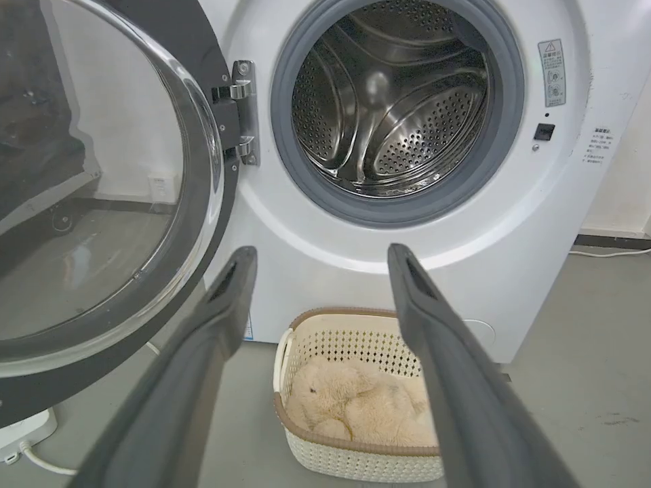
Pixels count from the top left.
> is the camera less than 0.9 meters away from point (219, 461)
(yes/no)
yes
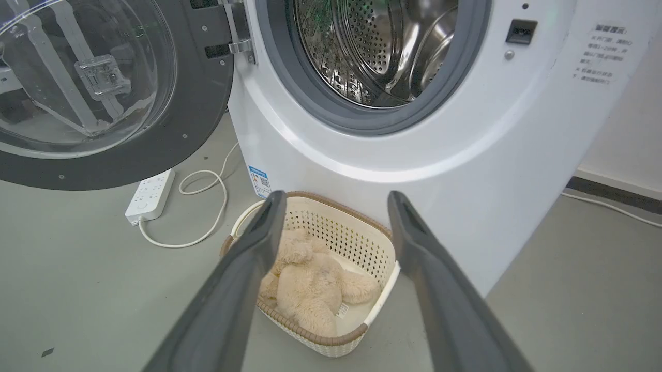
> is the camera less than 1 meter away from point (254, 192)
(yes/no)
yes
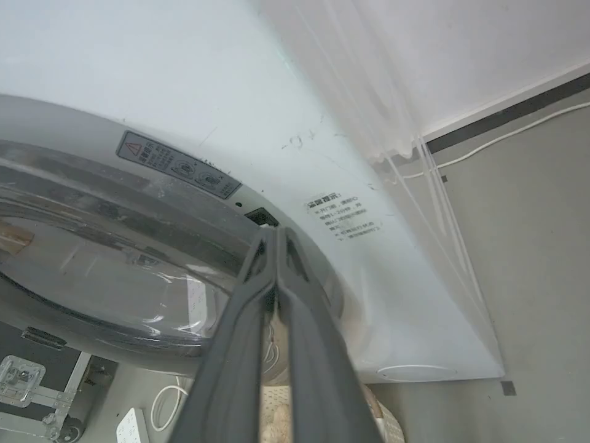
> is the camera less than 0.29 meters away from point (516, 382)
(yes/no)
no
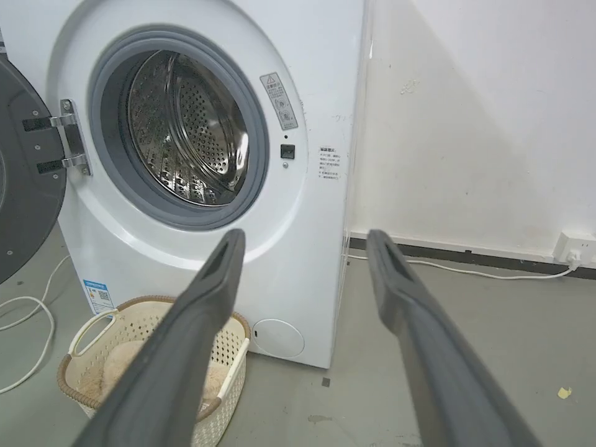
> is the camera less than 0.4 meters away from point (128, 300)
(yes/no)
no
